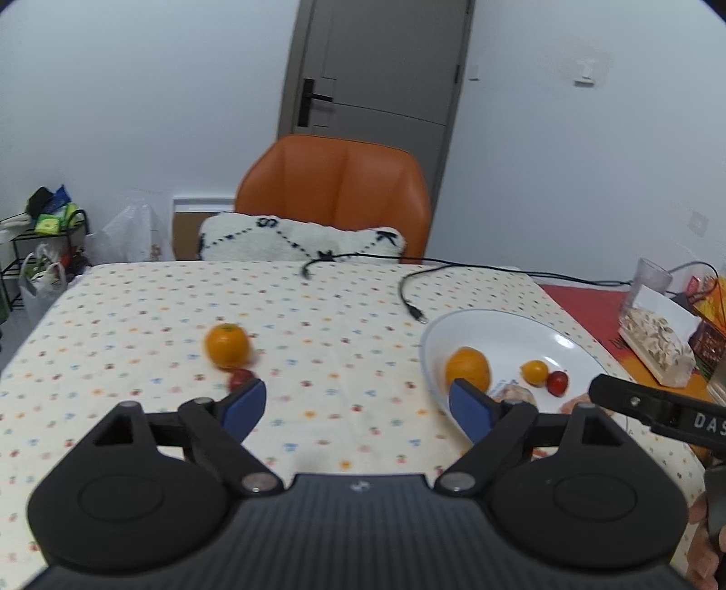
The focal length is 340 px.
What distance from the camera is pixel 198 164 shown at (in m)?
1.35

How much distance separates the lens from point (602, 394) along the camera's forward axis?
151mm

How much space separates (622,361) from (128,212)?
1.65 m

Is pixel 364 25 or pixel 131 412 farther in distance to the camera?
pixel 364 25

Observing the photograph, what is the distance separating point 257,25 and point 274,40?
119 mm

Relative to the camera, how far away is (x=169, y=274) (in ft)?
1.24

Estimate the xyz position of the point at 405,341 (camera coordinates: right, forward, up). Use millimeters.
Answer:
(46, 337, -38)

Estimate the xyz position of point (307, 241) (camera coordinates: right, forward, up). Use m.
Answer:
(-0.115, 0.731, 0.136)

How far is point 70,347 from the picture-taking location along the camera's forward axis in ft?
0.75

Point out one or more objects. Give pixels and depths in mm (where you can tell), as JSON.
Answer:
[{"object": "cushion", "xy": [299, 238], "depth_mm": 727}, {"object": "orange chair", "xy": [336, 191], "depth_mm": 818}, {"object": "small dark-red fruit", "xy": [240, 379]}, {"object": "black cable", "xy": [414, 311]}]

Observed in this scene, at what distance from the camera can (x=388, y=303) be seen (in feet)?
1.31

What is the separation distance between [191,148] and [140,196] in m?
0.35

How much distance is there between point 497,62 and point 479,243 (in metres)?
0.88

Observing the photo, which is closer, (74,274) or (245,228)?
(245,228)

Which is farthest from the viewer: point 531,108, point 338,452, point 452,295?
point 531,108

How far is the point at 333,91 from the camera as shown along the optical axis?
133.5cm

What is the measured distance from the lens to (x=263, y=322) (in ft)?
1.07

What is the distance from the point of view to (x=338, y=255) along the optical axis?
2.418 feet
